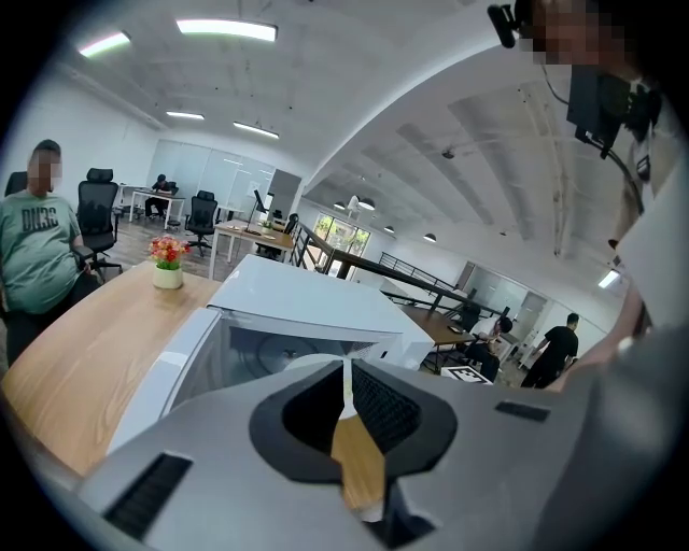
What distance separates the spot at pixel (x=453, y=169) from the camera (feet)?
8.6

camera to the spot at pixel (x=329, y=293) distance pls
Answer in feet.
1.2

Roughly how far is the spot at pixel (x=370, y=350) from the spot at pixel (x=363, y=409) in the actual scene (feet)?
0.9

